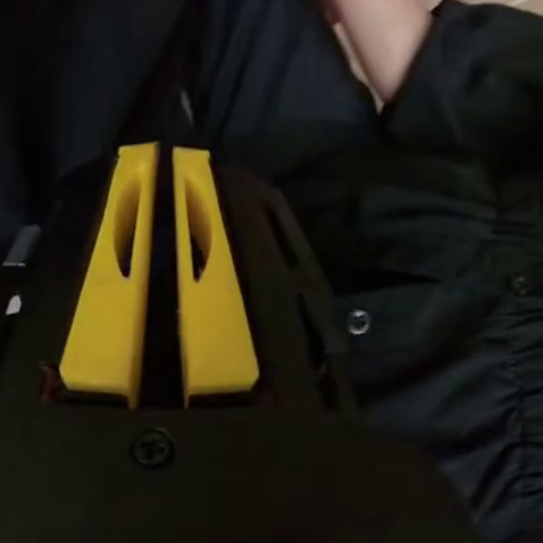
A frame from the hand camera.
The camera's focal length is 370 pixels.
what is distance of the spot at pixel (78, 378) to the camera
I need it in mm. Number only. 62
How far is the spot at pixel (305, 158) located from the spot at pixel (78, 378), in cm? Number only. 36.3
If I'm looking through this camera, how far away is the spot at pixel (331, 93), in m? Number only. 0.383
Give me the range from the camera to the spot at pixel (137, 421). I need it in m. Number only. 0.055
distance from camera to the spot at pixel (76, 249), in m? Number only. 0.078
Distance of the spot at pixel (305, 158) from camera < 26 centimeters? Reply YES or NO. NO.
